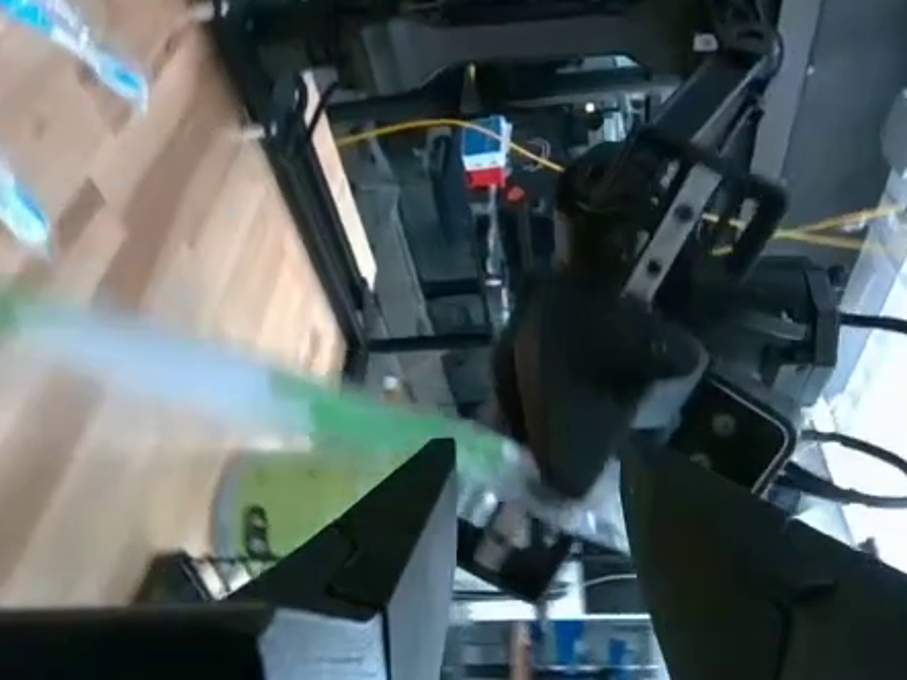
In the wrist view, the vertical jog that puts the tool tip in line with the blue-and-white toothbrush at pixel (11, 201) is 0.010 meters up.
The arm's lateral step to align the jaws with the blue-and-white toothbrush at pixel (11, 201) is 0.242 meters to the left.
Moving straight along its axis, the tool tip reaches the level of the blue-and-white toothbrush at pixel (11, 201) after 0.227 meters.
